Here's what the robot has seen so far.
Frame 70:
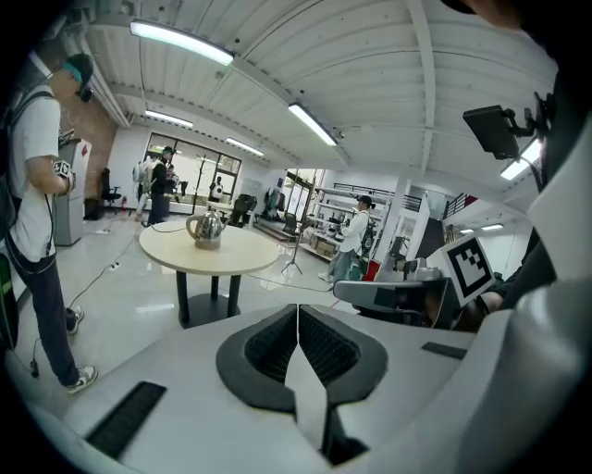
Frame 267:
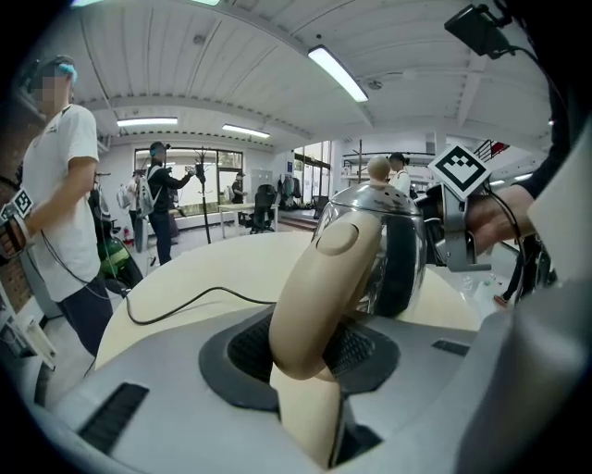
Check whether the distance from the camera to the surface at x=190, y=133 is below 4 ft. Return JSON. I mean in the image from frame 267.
{"answer": false}
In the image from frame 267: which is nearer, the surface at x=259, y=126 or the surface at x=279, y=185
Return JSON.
{"answer": "surface at x=259, y=126"}
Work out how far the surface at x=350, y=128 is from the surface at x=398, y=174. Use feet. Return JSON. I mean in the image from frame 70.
{"answer_ft": 6}
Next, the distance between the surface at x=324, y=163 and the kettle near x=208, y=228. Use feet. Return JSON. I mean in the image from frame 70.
{"answer_ft": 15}
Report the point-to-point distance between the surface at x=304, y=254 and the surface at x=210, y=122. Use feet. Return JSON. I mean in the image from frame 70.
{"answer_ft": 16}
